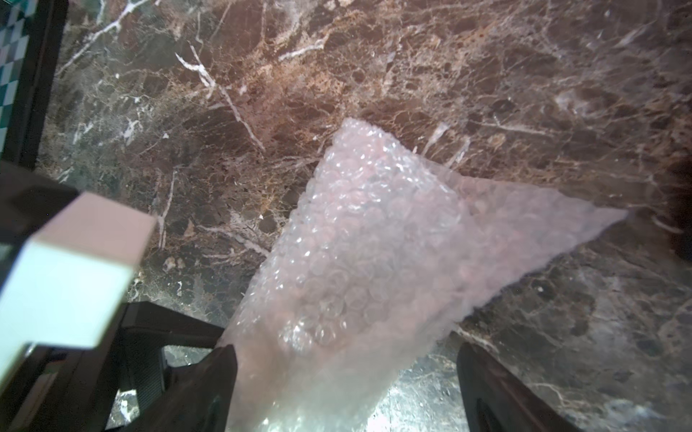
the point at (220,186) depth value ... 21 cm.
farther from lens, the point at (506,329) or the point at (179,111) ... The point at (179,111).
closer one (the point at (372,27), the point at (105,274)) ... The point at (105,274).
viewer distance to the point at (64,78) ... 35 cm.
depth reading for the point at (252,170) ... 20 cm.
